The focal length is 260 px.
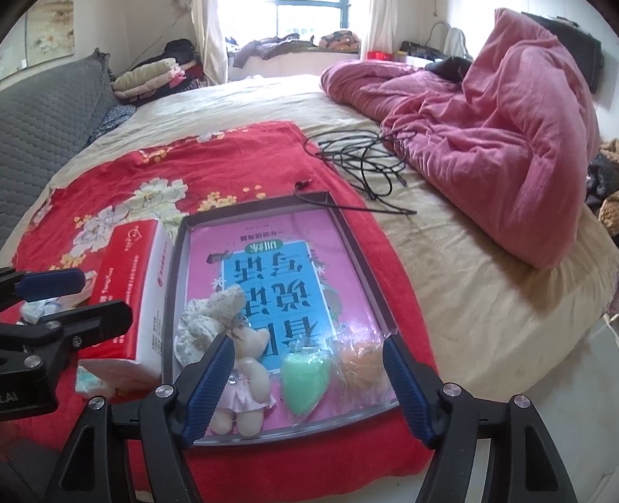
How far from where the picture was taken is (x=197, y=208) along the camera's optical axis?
0.420 meters

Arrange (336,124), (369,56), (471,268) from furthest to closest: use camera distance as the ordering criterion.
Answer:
(369,56)
(336,124)
(471,268)

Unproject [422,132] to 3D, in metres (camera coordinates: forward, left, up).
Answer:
(0.501, -0.253, 0.273)

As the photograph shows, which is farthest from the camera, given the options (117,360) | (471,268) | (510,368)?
(471,268)

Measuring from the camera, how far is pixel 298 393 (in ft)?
0.597

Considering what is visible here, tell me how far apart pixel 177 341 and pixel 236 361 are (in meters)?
0.072

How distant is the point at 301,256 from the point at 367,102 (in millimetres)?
694

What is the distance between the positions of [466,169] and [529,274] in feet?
0.677

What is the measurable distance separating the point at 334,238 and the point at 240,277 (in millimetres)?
136

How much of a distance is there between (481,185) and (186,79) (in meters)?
2.051

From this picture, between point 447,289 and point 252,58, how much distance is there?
9.585 feet

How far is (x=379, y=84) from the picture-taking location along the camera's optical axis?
2.497 ft

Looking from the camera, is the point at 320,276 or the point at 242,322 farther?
the point at 320,276

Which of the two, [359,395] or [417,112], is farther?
[417,112]

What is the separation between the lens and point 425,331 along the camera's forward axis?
0.249m

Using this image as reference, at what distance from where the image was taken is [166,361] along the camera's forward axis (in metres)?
0.205

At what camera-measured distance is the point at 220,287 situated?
0.975 ft

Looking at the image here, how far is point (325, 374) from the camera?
0.189m

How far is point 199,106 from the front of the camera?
3.308 ft

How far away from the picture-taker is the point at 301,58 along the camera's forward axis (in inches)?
89.65

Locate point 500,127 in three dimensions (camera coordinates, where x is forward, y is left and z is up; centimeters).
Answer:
(31.7, -32.8, 22.3)

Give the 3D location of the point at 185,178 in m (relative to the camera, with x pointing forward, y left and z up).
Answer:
(0.494, 0.266, 0.160)

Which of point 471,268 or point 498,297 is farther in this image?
point 471,268
